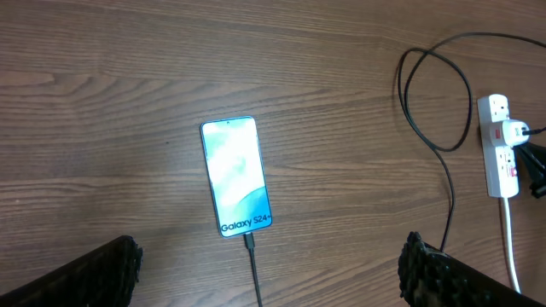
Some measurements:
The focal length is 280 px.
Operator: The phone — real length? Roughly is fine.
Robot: Around 16 centimetres long.
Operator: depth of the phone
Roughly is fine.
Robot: Around 38 centimetres.
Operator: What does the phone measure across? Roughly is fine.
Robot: Probably around 7 centimetres.
